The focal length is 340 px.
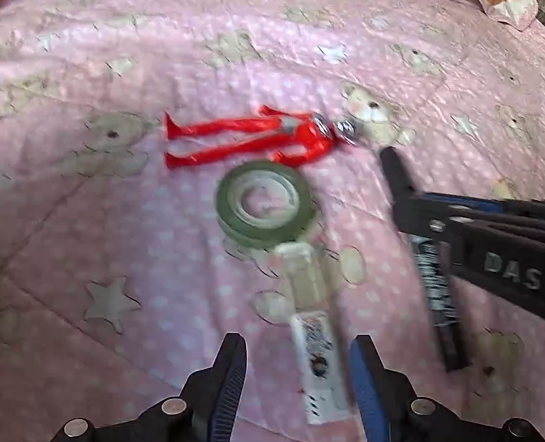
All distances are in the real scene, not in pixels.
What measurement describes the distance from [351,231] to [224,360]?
9.9cm

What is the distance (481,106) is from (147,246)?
30.9cm

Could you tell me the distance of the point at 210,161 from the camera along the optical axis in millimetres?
182

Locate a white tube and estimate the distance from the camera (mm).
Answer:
(314, 323), 142 mm

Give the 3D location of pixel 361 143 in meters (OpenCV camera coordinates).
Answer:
(0.056, -0.051, 0.205)

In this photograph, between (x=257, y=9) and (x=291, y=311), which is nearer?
(x=291, y=311)

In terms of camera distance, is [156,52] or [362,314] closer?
[362,314]

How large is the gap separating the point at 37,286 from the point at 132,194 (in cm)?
6.9

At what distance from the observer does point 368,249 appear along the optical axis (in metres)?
0.17

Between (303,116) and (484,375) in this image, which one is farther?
(303,116)

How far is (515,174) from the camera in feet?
0.72

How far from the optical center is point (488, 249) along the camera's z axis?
7.6 cm

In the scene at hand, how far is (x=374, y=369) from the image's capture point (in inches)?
3.54

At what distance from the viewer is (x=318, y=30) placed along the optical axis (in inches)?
11.17

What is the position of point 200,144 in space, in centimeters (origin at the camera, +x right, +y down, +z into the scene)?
(-4.2, -4.5, 18.9)

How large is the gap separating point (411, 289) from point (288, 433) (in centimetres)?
9.2

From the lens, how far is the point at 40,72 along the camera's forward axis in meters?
0.22

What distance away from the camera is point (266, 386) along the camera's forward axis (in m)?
0.13
